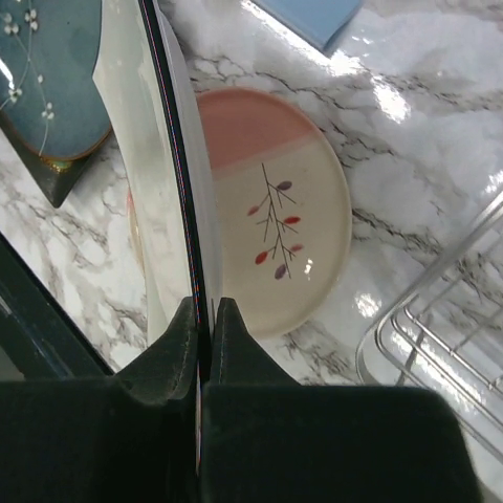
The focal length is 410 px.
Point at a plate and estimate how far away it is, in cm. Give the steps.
Location: (281, 186)
Endpoints: (266, 93), (297, 327)
Apparent size = √((297 - 266)² + (327 - 93)²) = 236 px
True size ≈ 18.4 cm
Depth = focal length · true size / apparent size = 410 · 18.4 / 236 = 32.0 cm
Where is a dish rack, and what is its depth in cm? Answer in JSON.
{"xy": [472, 334], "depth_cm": 27.9}
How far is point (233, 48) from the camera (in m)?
0.328
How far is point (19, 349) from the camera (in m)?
0.539
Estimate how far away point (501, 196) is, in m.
0.259
